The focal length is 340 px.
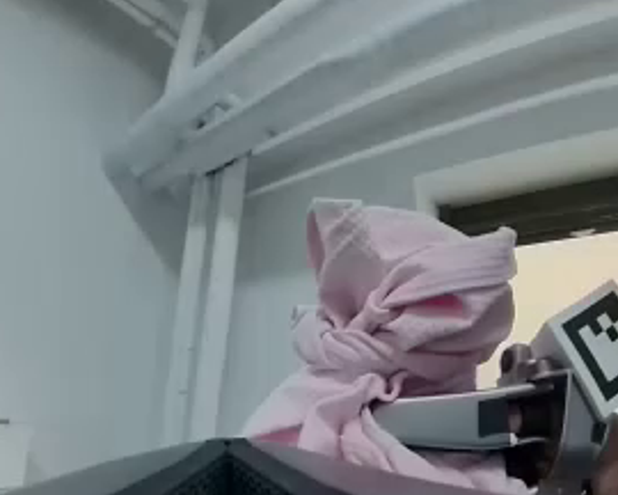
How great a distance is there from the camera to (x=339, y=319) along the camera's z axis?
0.229 meters

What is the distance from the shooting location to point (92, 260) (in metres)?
1.235

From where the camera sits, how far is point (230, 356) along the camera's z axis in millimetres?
1348

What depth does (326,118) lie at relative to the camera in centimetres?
125.1

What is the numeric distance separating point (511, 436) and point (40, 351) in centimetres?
140.3

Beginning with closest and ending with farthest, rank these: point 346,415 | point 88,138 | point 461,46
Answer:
1. point 346,415
2. point 461,46
3. point 88,138

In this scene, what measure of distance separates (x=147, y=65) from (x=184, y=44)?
568 millimetres

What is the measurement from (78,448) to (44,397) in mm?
265

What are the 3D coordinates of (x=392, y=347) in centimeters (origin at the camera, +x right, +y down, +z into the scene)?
(4.9, 5.7, 19.8)

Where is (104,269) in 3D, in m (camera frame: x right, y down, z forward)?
(-0.851, 0.085, 1.274)

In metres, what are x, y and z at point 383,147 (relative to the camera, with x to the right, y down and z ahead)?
(0.273, -0.357, 1.253)

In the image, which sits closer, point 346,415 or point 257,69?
point 346,415

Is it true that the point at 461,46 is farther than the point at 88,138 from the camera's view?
No

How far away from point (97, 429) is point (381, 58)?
1.647 meters

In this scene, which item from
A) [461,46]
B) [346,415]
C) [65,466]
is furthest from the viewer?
[65,466]

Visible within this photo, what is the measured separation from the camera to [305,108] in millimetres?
1053

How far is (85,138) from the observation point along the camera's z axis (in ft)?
4.165

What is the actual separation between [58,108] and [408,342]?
1.609 m

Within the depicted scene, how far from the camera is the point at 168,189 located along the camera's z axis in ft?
5.296

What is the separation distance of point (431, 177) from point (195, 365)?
1.051 meters

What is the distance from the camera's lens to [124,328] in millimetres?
1313

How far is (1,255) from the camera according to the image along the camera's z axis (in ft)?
3.044

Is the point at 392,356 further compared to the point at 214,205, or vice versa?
the point at 214,205
